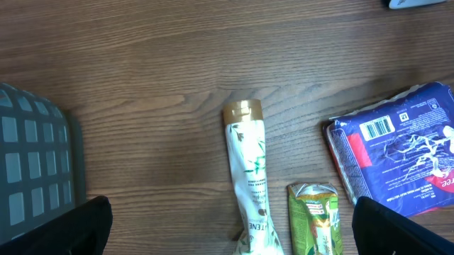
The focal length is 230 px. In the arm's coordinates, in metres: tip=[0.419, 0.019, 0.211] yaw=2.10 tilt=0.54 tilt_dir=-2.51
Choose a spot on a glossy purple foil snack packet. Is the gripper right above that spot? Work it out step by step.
Glossy purple foil snack packet: at (390, 139)
Spot straight below the gripper: (236, 170)
Offset right in the image: about 0.165 m
Offset up in the image: about 0.036 m
Image right, in the arm's axes = (cos(yaw), sin(yaw)) = (cos(2.10), sin(2.10)) = (-0.505, 0.863)
Image up, in the arm's axes = (-sin(yaw), cos(yaw)) = (-0.863, -0.505)
Move = offset right * image right + offset up * image up = 0.165 * (-0.505, 0.863) + 0.036 * (-0.863, -0.505) = (-0.114, 0.124) m
Target = tip + move = (0.419, 0.019) + (-0.114, 0.124) = (0.305, 0.143) m
Length of the move = sqrt((-0.114)^2 + 0.124^2) = 0.168 m
Lined up (within 0.02 m)? 0.168 >= 0.02, so no
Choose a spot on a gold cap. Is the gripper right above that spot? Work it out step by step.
Gold cap: at (242, 110)
Spot straight below the gripper: (236, 170)
Offset right in the image: about 0.007 m
Offset up in the image: about 0.069 m
Image right, in the arm's axes = (cos(yaw), sin(yaw)) = (cos(2.10), sin(2.10)) = (-0.505, 0.863)
Image up, in the arm's axes = (-sin(yaw), cos(yaw)) = (-0.863, -0.505)
Move = offset right * image right + offset up * image up = 0.007 * (-0.505, 0.863) + 0.069 * (-0.863, -0.505) = (-0.063, -0.029) m
Target = tip + move = (0.419, 0.019) + (-0.063, -0.029) = (0.356, -0.010) m
Length of the move = sqrt((-0.063)^2 + (-0.029)^2) = 0.069 m
Lined up (within 0.02 m)? 0.069 >= 0.02, so no
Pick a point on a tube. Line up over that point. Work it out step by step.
Tube: at (259, 241)
Spot straight below the gripper: (236, 170)
Offset right in the image: about 0.026 m
Offset up in the image: about -0.075 m
Image right, in the arm's axes = (cos(yaw), sin(yaw)) = (cos(2.10), sin(2.10)) = (-0.505, 0.863)
Image up, in the arm's axes = (-sin(yaw), cos(yaw)) = (-0.863, -0.505)
Move = offset right * image right + offset up * image up = 0.026 * (-0.505, 0.863) + (-0.075) * (-0.863, -0.505) = (0.052, 0.060) m
Target = tip + move = (0.419, 0.019) + (0.052, 0.060) = (0.471, 0.079) m
Length of the move = sqrt(0.052^2 + 0.060^2) = 0.079 m
Lined up already (within 0.02 m)? 0.079 >= 0.02, so no
